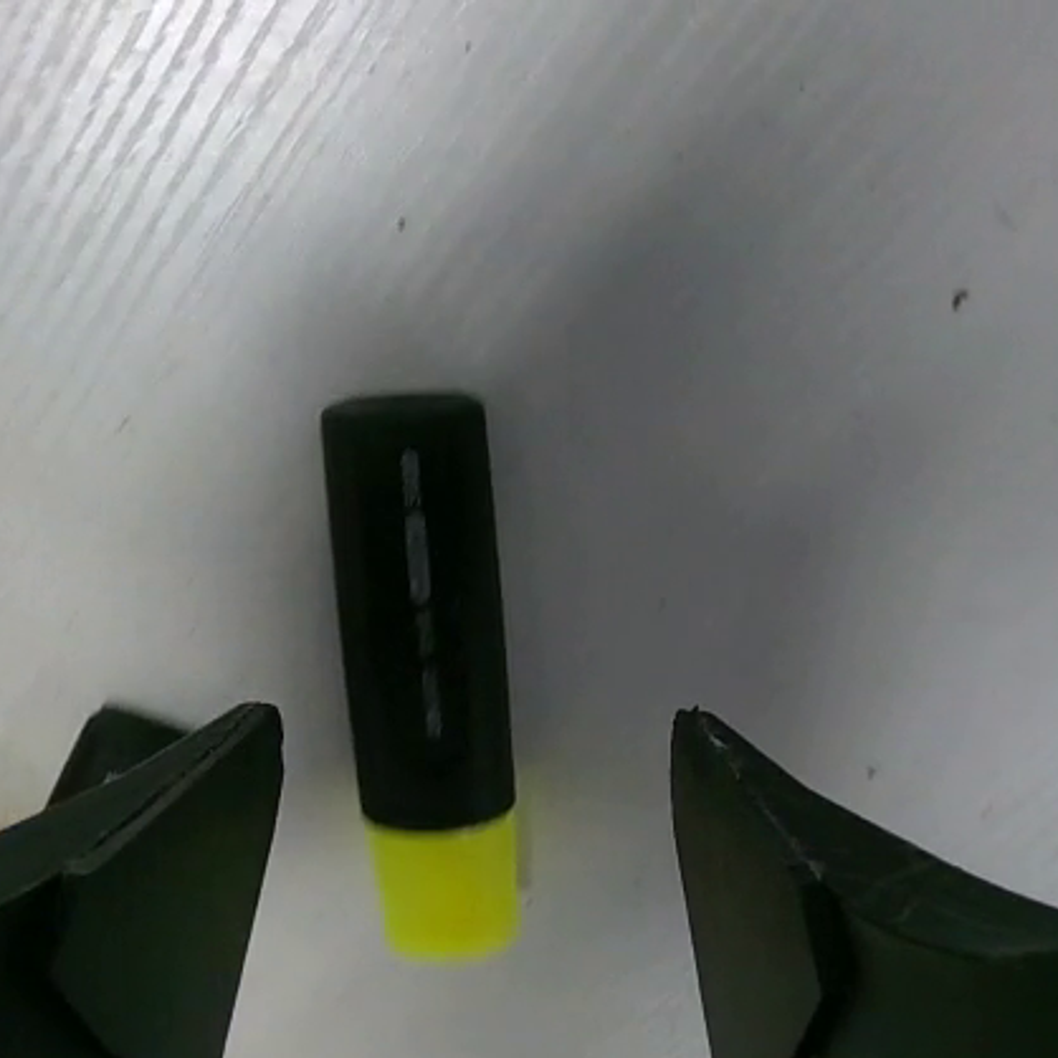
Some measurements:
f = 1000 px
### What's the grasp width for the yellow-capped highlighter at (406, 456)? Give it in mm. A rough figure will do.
25

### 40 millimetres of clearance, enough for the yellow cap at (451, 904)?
yes

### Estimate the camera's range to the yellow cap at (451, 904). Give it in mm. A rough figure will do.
180

